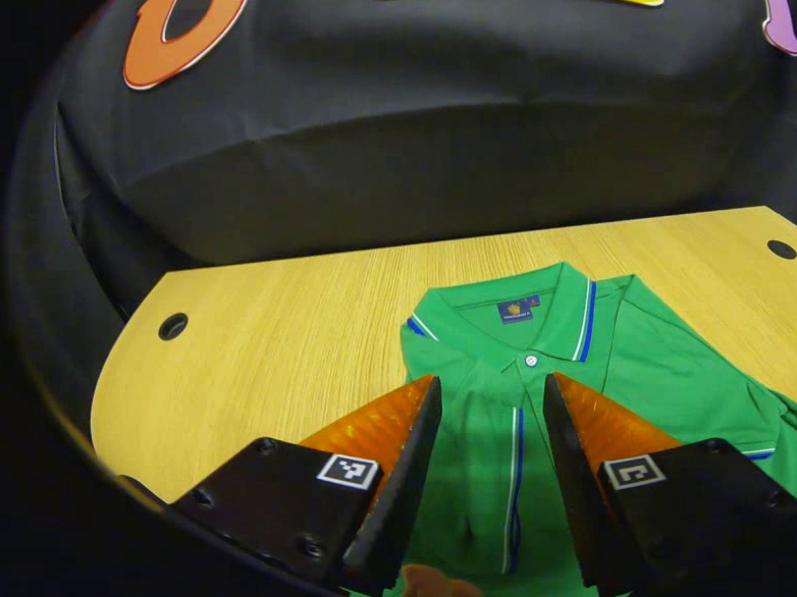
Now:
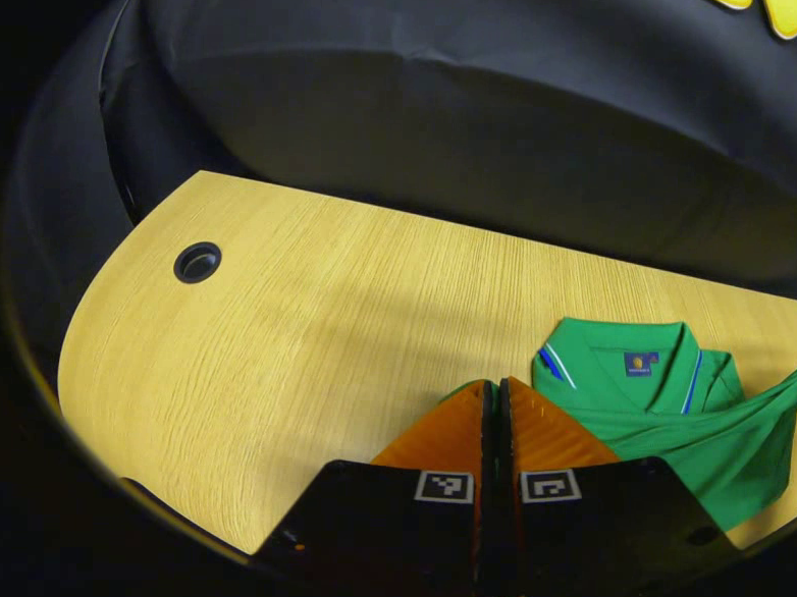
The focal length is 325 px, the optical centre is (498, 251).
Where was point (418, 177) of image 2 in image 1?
[306, 224]
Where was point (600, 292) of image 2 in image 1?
[475, 264]
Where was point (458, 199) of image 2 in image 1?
[340, 231]
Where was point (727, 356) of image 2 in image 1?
[630, 278]
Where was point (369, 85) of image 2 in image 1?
[247, 169]
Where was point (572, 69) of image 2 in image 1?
[358, 102]
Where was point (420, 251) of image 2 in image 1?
[319, 277]
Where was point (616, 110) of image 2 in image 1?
[402, 114]
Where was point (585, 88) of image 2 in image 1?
[372, 110]
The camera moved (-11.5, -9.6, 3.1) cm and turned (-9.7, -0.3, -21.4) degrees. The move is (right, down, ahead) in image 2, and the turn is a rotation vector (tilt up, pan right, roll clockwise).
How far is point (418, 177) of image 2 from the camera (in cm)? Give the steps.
Match in image 1: (306, 224)
Lens distortion: too large to triangulate
Depth by eye ≈ 29.9 cm
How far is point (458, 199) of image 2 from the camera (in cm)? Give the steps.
Match in image 1: (340, 231)
Lens distortion: too large to triangulate
Depth by eye ≈ 31.6 cm
